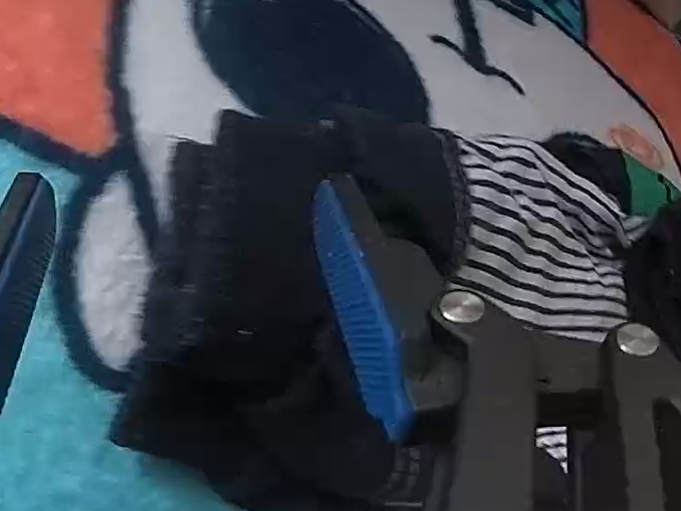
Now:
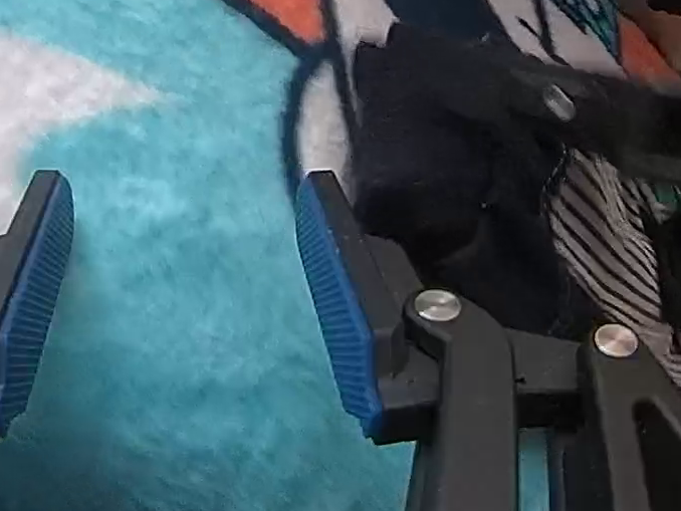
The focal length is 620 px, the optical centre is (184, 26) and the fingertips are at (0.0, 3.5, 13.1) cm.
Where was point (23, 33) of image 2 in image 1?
out of view
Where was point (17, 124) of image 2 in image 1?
out of view
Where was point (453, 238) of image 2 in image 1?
[239, 389]
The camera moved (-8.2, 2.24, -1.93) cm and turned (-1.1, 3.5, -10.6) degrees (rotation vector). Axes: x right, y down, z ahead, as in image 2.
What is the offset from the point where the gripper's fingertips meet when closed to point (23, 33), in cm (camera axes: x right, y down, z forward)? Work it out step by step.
Same point in image 1: out of view, so can't triangulate
Depth by eye: about 14.6 cm
Right of the camera = (x - centre x) * depth / focal length = (23 - 184) * 14.6 / 620 = -3.8 cm
Down from the camera = (y - centre y) * depth / focal length = (33 - 26) * 14.6 / 620 = 0.2 cm
From the fingertips = (right, down, depth) - fingertips = (-3.8, 0.2, 14.6) - (0.0, 3.5, 13.1) = (-3.8, -3.3, 1.5) cm
Would the fingertips close on that exact spot? no
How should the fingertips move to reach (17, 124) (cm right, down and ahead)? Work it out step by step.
Same point in image 1: out of view, so can't triangulate
Depth by eye: about 13.3 cm
Right of the camera: about -3.7 cm
Down from the camera: about 2.2 cm
From the fingertips = (right, down, depth) - fingertips = (-3.7, 2.2, 13.3) - (0.0, 3.5, 13.1) = (-3.7, -1.3, 0.2) cm
Would the fingertips close on that exact spot? maybe
